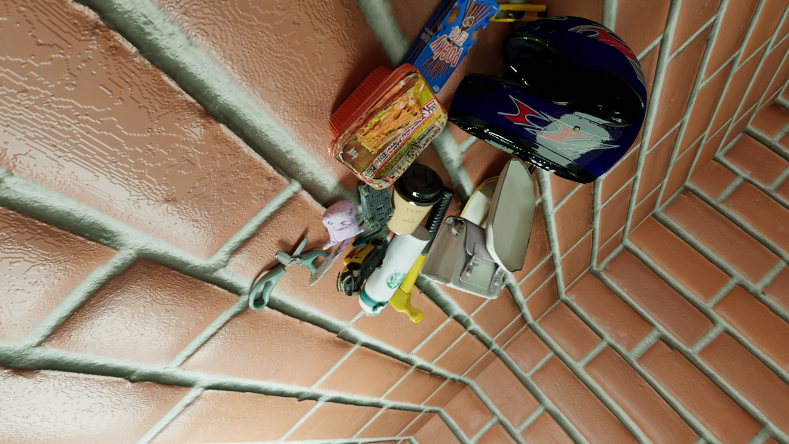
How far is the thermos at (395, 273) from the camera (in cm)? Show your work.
Edges: (421, 224), (363, 311)
Physical size across the line of sight ≈ 22.1 cm
Apparent size = √((421 - 363)² + (311 - 224)²) = 105 px
Focal length ≈ 570 px
Depth = focal length · physical size / apparent size = 570 · 22.1 / 105 = 120.0 cm
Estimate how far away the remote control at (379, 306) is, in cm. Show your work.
Edges: (361, 290), (396, 290)
Physical size across the line of sight ≈ 8.4 cm
Apparent size = 396 - 361 = 35 px
Depth = focal length · physical size / apparent size = 570 · 8.4 / 35 = 136.8 cm
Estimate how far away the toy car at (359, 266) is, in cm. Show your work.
Edges: (386, 236), (341, 293)
Physical size across the line of sight ≈ 14.1 cm
Apparent size = √((386 - 341)² + (293 - 236)²) = 73 px
Depth = focal length · physical size / apparent size = 570 · 14.1 / 73 = 110.1 cm
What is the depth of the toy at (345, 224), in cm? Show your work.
Edges: (322, 247), (363, 228)
Physical size across the line of sight ≈ 7.7 cm
Apparent size = √((363 - 322)² + (247 - 228)²) = 45 px
Depth = focal length · physical size / apparent size = 570 · 7.7 / 45 = 97.5 cm
